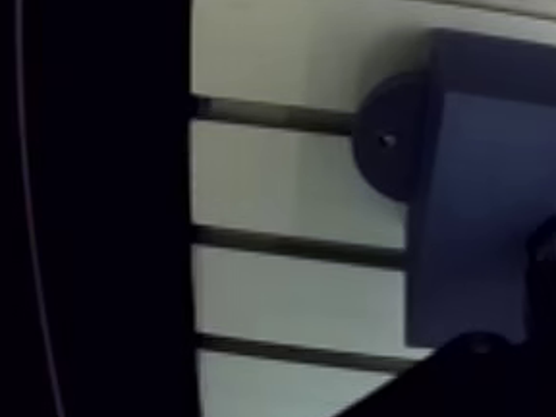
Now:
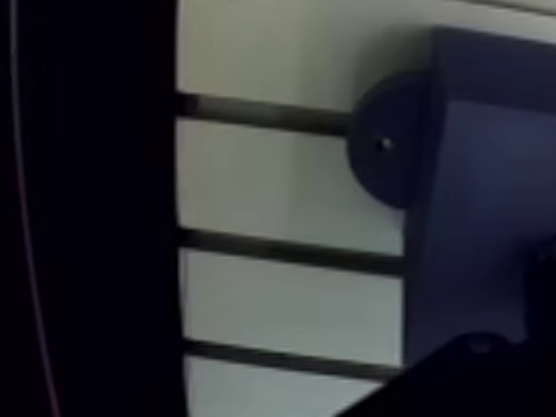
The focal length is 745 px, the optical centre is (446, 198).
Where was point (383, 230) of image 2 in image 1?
[387, 224]
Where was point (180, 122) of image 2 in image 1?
[194, 123]
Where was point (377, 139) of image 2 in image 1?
[380, 136]
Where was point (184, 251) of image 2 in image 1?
[196, 248]
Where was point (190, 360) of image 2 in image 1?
[202, 353]
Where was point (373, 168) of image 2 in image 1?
[377, 165]
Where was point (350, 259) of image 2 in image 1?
[355, 253]
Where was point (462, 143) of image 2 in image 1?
[460, 137]
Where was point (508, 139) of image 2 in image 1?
[503, 133]
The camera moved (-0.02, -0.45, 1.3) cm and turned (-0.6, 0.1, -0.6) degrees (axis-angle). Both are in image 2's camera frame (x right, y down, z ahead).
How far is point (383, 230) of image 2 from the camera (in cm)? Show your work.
In image 1: (387, 224)
Lens distortion: small
Corrected for the turn = (387, 224) rotated by (0.6, -0.1, 0.6) degrees = (385, 216)
Shift in y = 216 - 230 = -14 px
Pixels from centre = 216 - 198 = 18 px
Depth = (focal length × move down - pixels from centre × move ahead) / shift = (745 × (-0.45) - 18 × 1.3) / (-14) = (-335.25 - 23.4) / (-14) = -358.65 / (-14) = 25.6 cm
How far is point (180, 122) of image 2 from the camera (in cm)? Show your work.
In image 1: (194, 123)
Lens distortion: too large to triangulate
Estimated depth ≈ 23.2 cm
